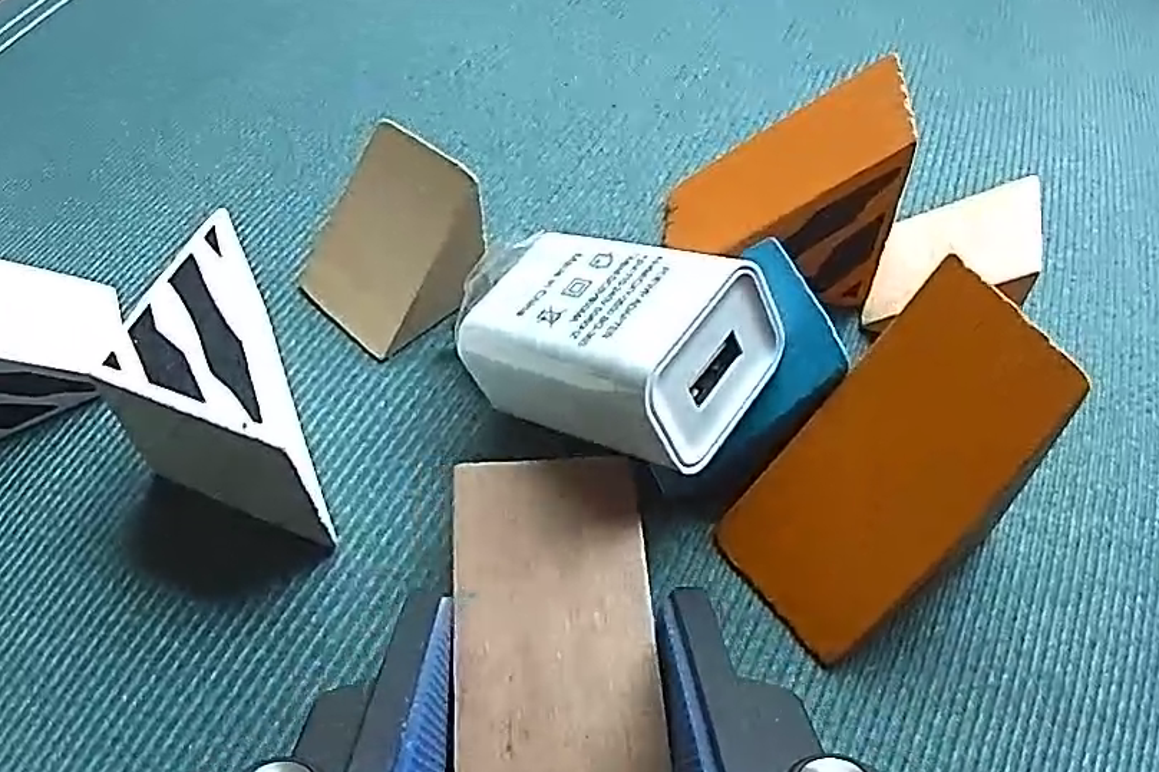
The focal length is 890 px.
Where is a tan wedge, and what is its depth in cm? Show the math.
Location: (398, 254)
Edge pixels: (352, 339), (448, 155)
Apparent size = √((448 - 352)² + (339 - 155)²) = 208 px
True size ≈ 4.0 cm
Distance from the camera = focal length × true size / apparent size = 890 × 4.0 / 208 = 17.1 cm
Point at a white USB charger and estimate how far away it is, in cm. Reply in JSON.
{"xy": [628, 353], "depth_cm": 12.0}
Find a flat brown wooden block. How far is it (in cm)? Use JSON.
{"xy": [555, 755], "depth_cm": 10.6}
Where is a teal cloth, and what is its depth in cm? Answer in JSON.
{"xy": [1136, 96], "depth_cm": 22.4}
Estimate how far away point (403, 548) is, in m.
0.140
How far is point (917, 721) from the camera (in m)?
0.119
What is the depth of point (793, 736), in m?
0.088
